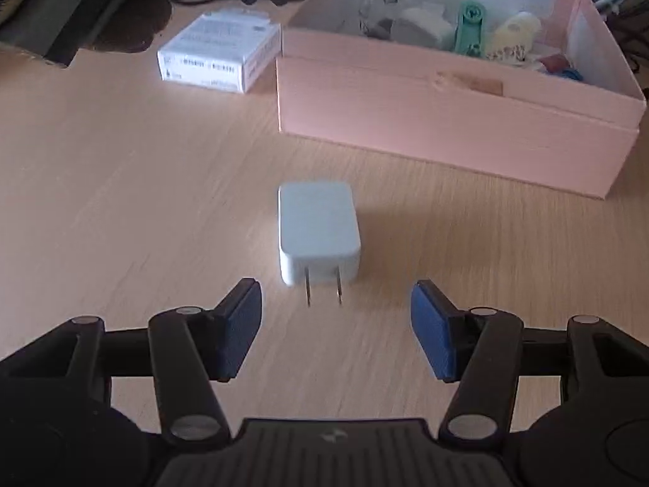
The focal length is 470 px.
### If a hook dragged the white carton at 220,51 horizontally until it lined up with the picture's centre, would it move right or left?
Right.

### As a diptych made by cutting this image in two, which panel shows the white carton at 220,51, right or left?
Left.

